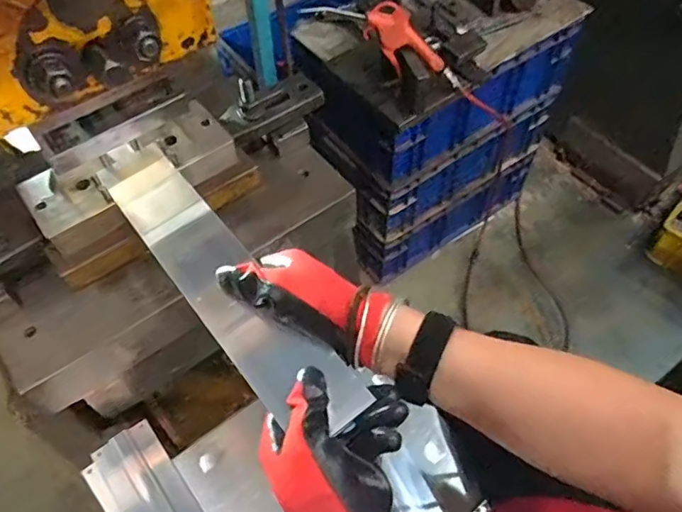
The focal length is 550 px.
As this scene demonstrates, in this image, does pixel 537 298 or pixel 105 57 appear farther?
pixel 537 298

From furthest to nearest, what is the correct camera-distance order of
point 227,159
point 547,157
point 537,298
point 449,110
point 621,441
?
point 547,157
point 537,298
point 449,110
point 227,159
point 621,441

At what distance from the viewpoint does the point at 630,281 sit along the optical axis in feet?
4.544

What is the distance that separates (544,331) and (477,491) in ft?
2.489

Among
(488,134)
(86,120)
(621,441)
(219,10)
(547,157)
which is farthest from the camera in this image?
(219,10)

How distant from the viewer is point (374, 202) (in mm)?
1139

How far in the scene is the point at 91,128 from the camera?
440 millimetres

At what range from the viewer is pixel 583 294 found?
1.283 metres

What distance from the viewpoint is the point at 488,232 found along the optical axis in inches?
55.03

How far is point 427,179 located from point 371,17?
0.386 metres

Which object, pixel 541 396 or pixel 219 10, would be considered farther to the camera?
pixel 219 10

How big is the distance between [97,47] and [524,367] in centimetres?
34.4

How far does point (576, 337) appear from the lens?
50.82 inches

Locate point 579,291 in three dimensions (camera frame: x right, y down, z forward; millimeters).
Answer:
(556, 82, 1291)

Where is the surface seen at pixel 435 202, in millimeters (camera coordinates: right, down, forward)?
(205, -116, 1202)

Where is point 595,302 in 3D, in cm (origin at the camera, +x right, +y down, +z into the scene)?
(58.8, 10.7, 128.2)

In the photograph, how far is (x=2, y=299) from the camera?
1.588 ft

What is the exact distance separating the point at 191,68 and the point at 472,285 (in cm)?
90.0

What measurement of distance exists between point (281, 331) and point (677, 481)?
267 mm

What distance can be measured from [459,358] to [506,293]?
3.195 feet

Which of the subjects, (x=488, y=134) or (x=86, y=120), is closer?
(x=86, y=120)

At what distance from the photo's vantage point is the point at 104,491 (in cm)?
55.5

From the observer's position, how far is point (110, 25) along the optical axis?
34.8 centimetres
